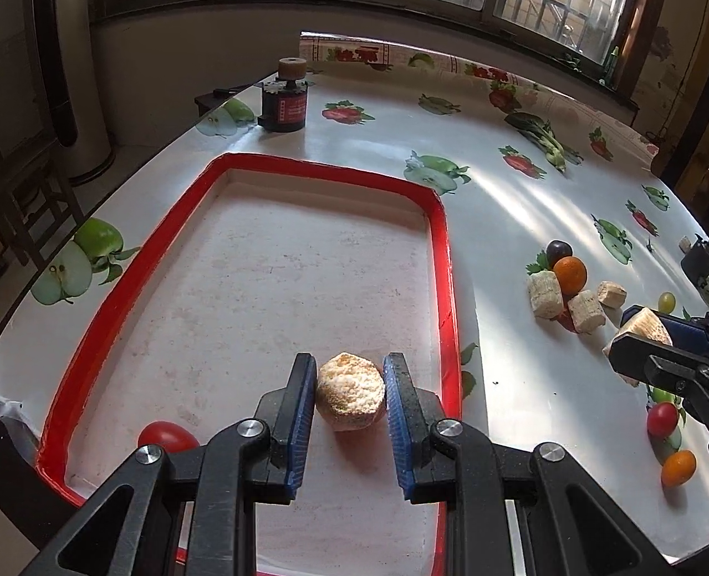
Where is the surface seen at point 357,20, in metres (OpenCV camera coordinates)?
(0.017, -1.059, 1.055)

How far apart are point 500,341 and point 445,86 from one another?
542 millimetres

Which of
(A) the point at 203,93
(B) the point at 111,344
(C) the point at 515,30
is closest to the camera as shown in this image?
(B) the point at 111,344

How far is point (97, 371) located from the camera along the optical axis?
153 mm

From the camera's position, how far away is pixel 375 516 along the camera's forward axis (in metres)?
0.147

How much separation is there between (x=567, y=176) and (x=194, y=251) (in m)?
0.532

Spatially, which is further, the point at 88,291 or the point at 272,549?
the point at 88,291

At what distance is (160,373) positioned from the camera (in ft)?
0.573

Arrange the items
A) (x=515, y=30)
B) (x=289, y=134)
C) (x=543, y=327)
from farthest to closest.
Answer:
(x=515, y=30), (x=289, y=134), (x=543, y=327)

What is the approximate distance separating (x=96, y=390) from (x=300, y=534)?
0.139 m

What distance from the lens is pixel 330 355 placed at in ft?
0.676

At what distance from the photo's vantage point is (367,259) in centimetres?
26.4

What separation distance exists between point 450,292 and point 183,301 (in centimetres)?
17.8

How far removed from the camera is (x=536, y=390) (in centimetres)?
21.3

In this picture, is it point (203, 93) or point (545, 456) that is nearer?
point (545, 456)

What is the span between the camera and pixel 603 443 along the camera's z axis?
0.616 ft

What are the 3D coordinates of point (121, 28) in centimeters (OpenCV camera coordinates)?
(-120.0, -132.6, 105.5)

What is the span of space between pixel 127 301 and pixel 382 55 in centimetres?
55.6

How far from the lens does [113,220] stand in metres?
0.236

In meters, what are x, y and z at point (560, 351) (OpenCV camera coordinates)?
(0.166, 0.053, 0.237)

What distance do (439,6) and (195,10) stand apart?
1.086m

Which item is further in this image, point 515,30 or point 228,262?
point 515,30

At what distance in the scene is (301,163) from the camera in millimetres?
293
